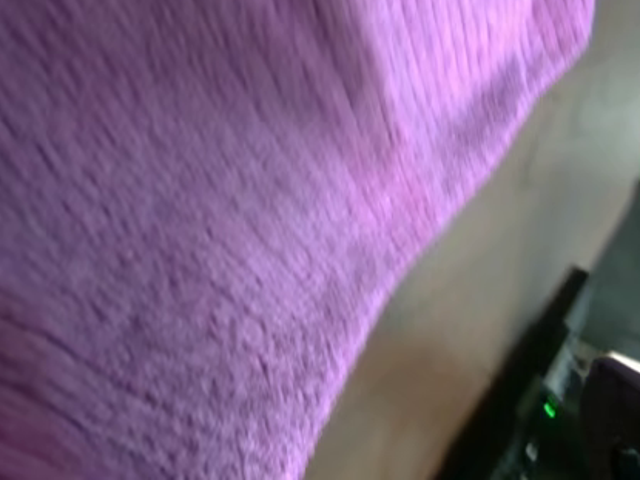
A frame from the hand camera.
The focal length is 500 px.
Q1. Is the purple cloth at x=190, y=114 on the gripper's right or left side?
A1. Pretty sure it's left.

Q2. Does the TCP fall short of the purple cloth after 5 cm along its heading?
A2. no

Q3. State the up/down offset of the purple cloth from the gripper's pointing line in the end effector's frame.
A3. 4.6 cm up.

